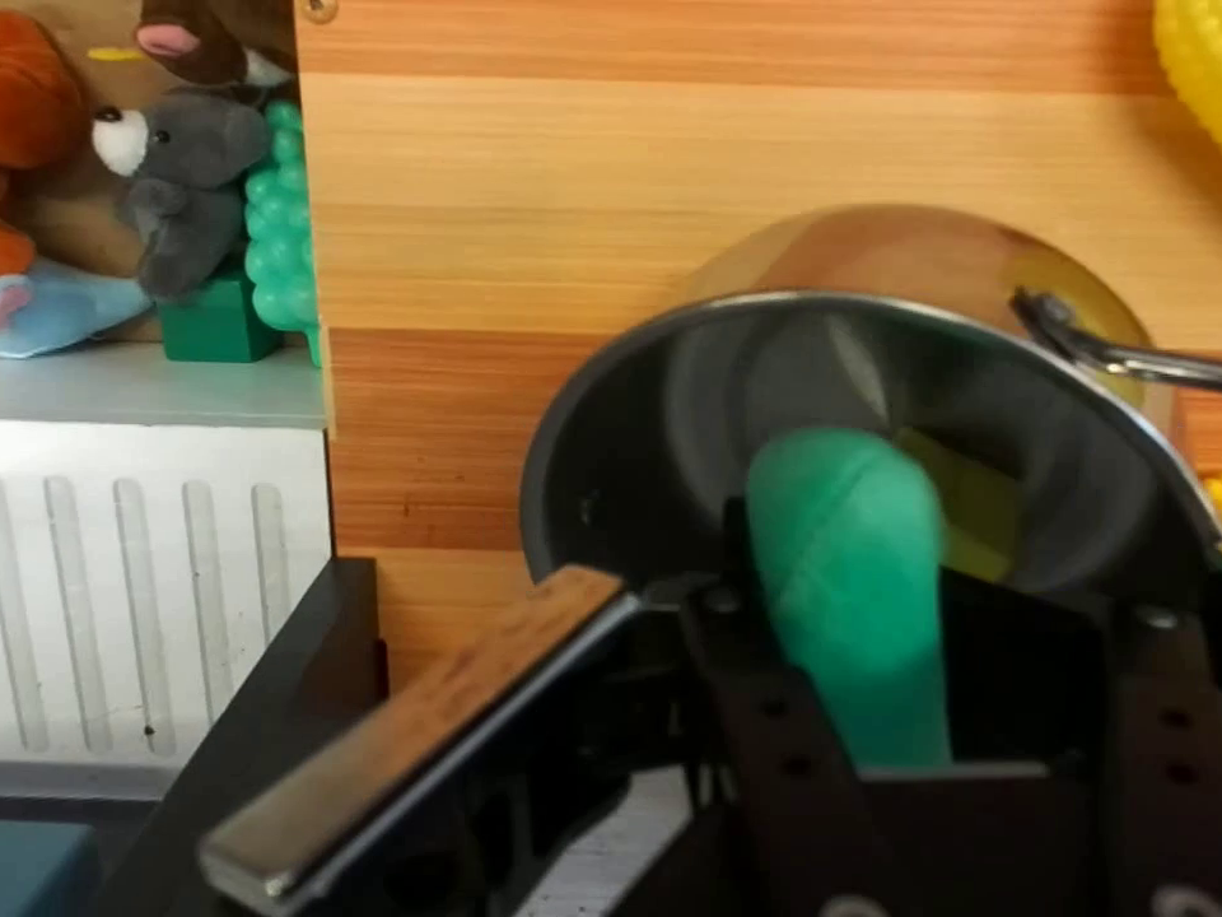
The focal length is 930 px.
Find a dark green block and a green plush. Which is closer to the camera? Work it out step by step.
Dark green block: at (213, 326), depth ≈ 32.0 cm
Green plush: at (847, 526), depth ≈ 13.3 cm
Depths: 13.3 < 32.0
Answer: green plush
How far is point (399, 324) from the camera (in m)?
0.24
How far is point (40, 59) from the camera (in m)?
0.29
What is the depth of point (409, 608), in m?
0.27
